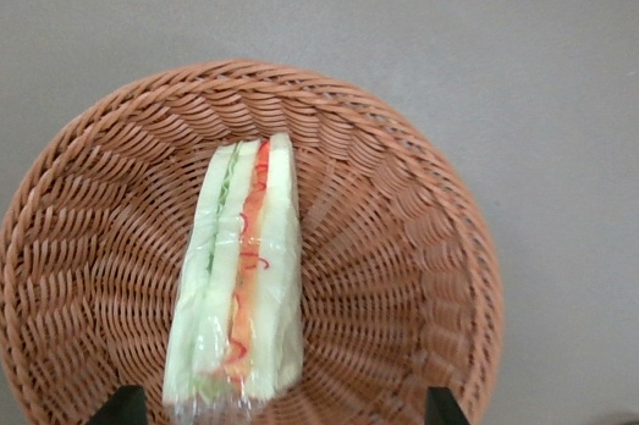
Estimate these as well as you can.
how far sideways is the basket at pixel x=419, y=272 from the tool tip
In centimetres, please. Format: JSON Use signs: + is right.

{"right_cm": 7}

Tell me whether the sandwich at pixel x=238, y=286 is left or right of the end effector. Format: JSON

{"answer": "left"}

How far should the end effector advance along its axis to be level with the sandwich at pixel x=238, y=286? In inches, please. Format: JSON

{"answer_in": 2}

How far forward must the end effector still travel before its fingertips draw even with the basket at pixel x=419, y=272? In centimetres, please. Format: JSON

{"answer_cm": 14}

